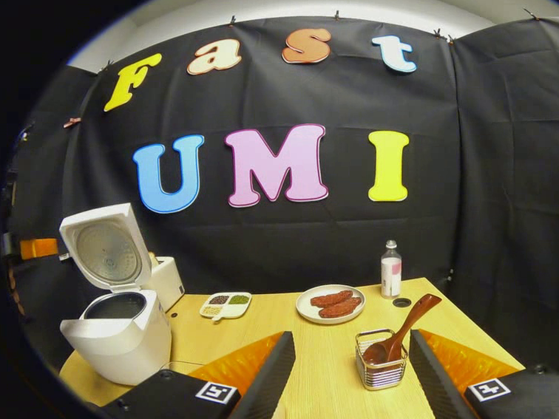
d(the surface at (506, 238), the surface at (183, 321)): 1.20m
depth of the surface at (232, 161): 0.84m
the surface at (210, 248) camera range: 0.87m
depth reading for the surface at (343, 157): 0.84m
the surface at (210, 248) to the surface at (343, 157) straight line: 0.63m
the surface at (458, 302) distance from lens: 0.80m
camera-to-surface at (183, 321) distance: 0.63m
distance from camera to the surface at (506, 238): 0.58m
